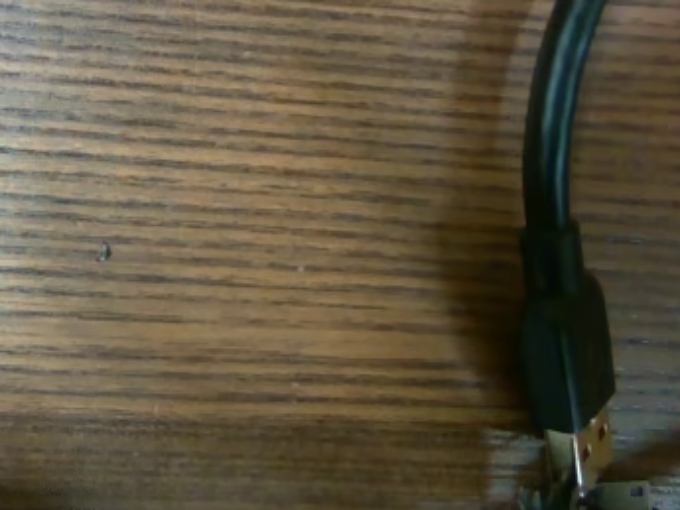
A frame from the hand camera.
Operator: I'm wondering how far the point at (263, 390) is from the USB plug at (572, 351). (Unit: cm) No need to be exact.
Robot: 4 cm
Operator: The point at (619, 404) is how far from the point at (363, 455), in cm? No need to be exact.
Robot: 4 cm
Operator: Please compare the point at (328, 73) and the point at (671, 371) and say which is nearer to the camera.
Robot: the point at (328, 73)
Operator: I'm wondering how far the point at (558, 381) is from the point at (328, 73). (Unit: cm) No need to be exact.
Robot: 5 cm
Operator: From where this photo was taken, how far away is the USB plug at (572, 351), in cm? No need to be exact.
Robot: 9 cm
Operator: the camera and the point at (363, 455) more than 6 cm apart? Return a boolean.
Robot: true
